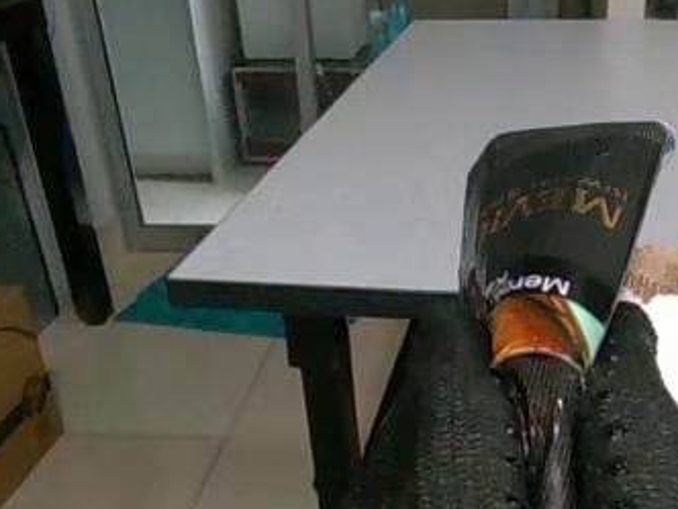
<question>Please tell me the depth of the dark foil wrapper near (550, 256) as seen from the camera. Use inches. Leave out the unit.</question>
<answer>3.7</answer>
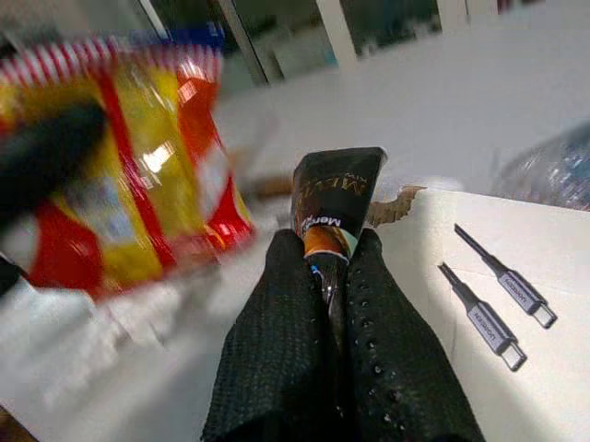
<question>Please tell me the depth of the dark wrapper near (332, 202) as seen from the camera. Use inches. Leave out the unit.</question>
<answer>3.9</answer>
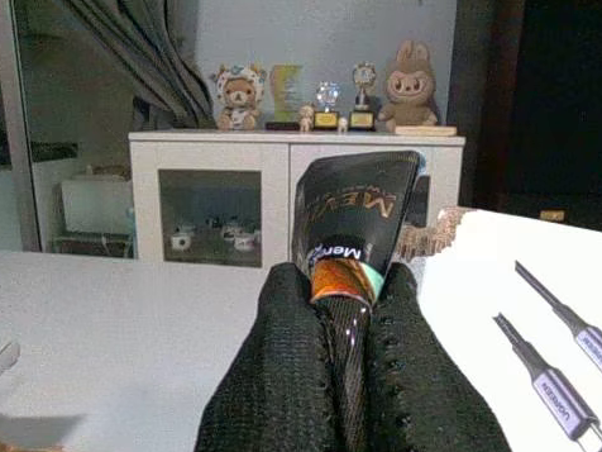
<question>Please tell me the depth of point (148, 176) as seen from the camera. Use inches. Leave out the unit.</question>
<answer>44.9</answer>
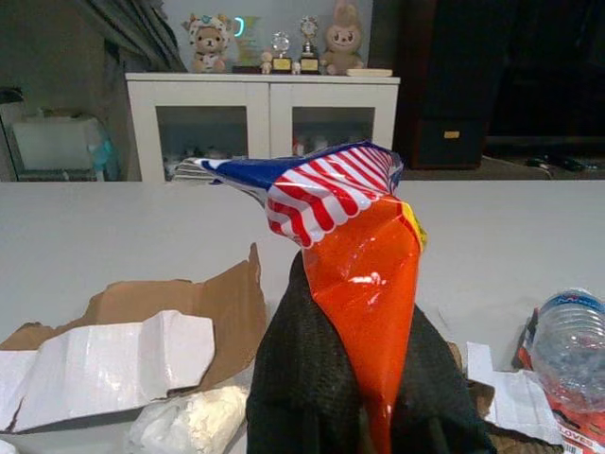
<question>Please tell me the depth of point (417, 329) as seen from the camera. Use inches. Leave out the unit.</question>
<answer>2.6</answer>
